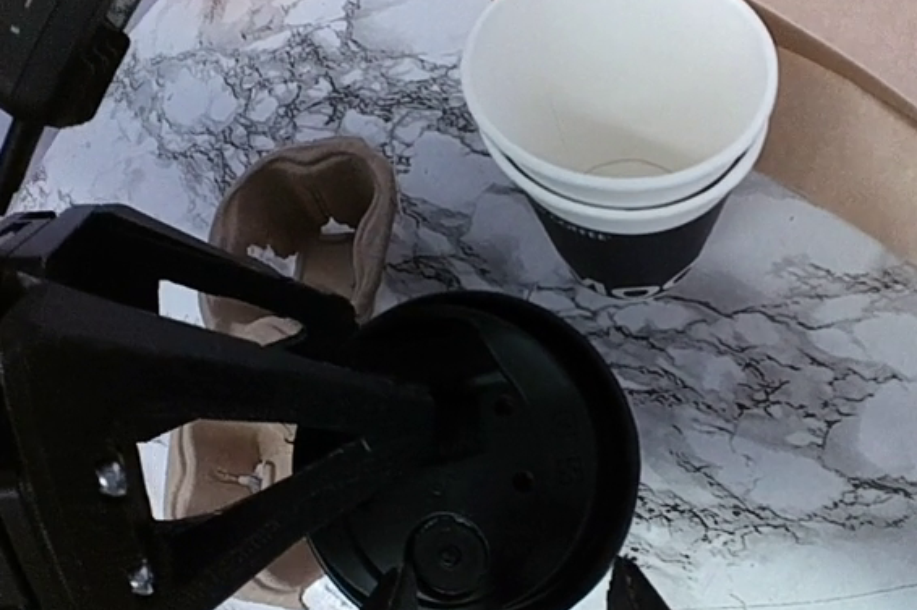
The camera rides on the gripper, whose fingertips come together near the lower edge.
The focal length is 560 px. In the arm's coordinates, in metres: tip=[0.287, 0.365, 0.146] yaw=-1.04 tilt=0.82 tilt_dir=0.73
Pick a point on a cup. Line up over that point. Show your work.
Cup: at (621, 72)
Where the gripper would land: (530, 577)
Error right in the picture ≈ 0.032 m
Error up in the picture ≈ 0.162 m
Picture right, in the arm's axes = (cos(yaw), sin(yaw)) = (cos(-1.04), sin(-1.04)) = (0.506, -0.862)
Picture up, in the arm's axes = (-sin(yaw), cos(yaw)) = (0.862, 0.506)
Move = error right × picture right + error up × picture up = 0.032 × (0.506, -0.862) + 0.162 × (0.862, 0.506) = (0.156, 0.054) m
New position = tip + move = (0.287, 0.365) + (0.156, 0.054) = (0.443, 0.419) m
Length of the move = √(0.156² + 0.054²) = 0.165 m
Lined up already (within 0.02 m)? 0.165 ≥ 0.02, so no
